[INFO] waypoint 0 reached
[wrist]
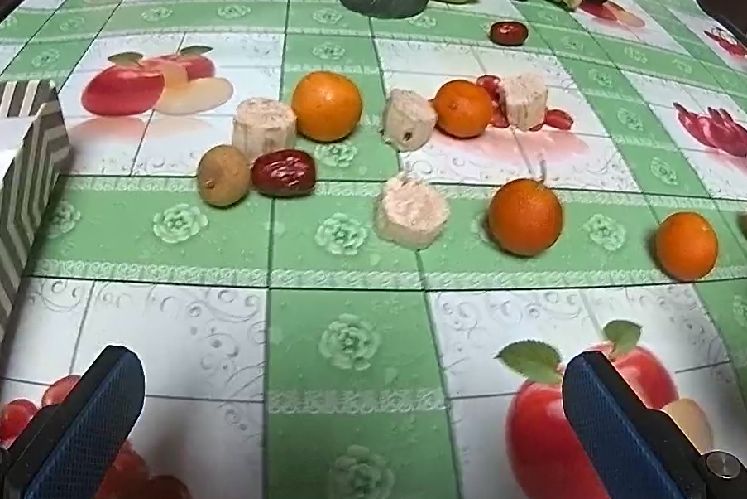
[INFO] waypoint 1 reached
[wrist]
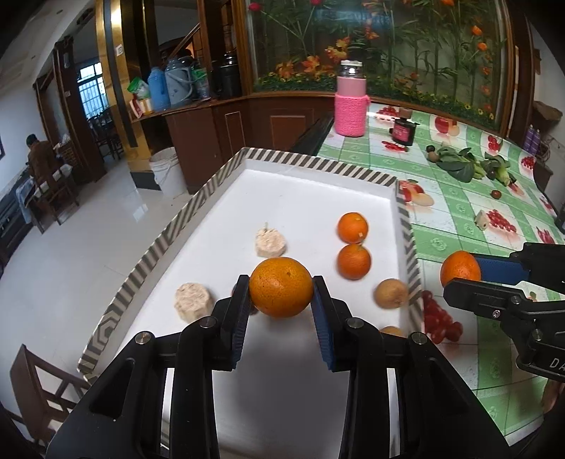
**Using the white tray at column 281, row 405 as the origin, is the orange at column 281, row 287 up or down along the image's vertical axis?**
Up.

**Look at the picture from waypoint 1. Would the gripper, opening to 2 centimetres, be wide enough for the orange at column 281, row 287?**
No.

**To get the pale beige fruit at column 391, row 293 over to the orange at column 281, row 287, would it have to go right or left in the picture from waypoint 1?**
Left.

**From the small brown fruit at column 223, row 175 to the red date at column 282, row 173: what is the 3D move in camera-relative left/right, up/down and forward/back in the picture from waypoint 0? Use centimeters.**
2.3 centimetres to the right / 0.1 centimetres up / 0.8 centimetres forward.

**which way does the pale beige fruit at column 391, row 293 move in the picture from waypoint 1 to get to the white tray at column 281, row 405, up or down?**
Down.

